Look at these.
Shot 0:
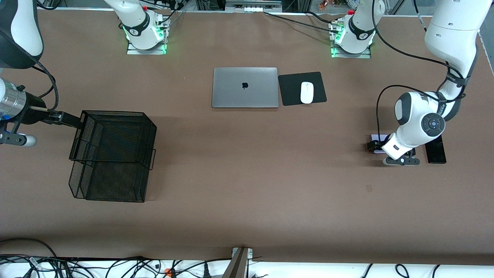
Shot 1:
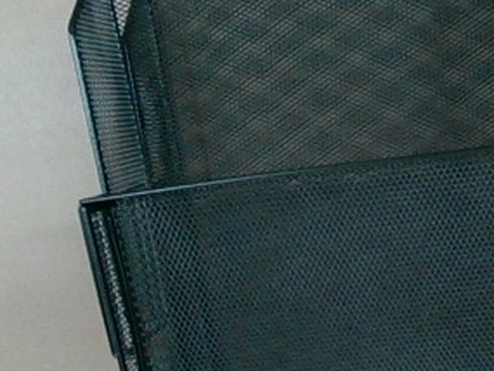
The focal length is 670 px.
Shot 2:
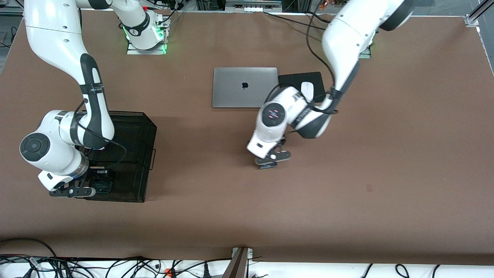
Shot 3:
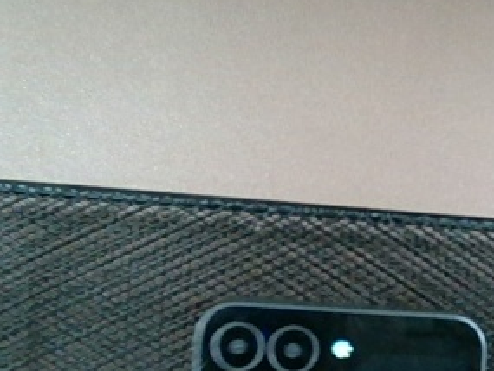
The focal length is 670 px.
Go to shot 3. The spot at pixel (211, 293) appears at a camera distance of 24.4 cm.
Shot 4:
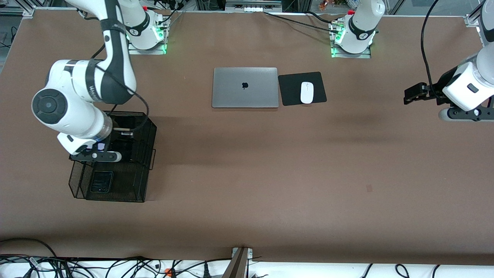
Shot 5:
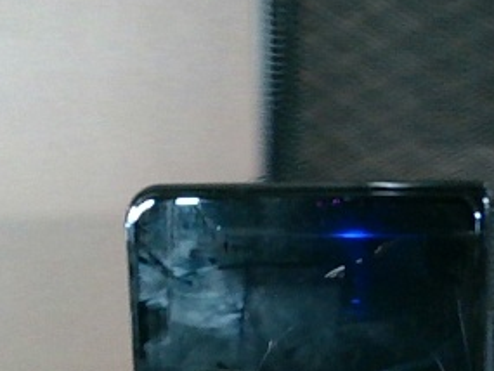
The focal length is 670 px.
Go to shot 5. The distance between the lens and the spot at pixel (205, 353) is 13.8 cm.
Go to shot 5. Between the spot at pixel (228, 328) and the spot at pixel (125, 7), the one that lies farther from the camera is the spot at pixel (125, 7).
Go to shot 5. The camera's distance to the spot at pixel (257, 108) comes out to 35.8 cm.
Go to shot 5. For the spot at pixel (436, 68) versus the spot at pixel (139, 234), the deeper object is the spot at pixel (436, 68).
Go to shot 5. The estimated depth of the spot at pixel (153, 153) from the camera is 36.6 cm.
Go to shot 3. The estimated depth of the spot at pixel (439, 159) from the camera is 24.2 cm.
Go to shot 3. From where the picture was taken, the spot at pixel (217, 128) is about 24.9 cm away.
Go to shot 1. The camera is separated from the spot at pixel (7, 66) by 51.5 cm.
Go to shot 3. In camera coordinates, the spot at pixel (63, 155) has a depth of 25.2 cm.
